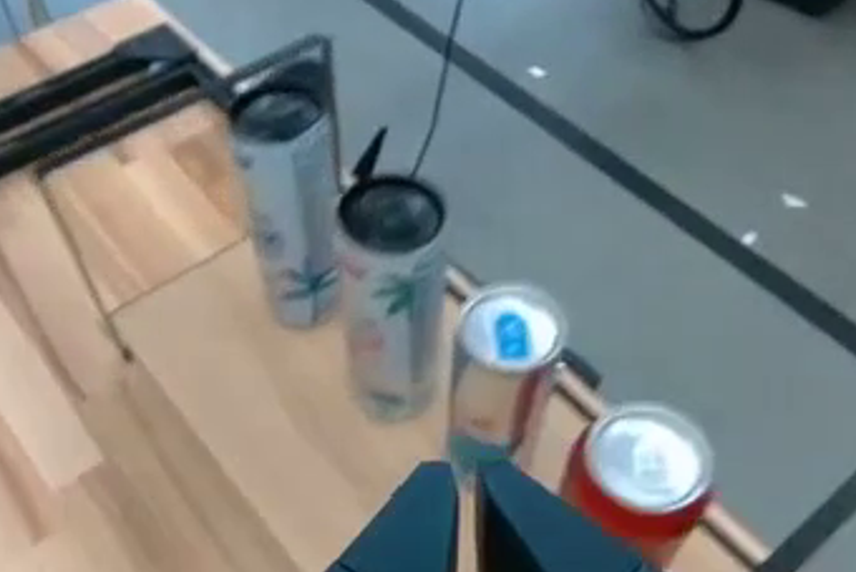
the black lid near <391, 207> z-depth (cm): 41.2
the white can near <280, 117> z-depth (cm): 45.0
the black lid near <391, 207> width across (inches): 2.1
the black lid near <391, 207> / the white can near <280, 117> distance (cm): 9.1
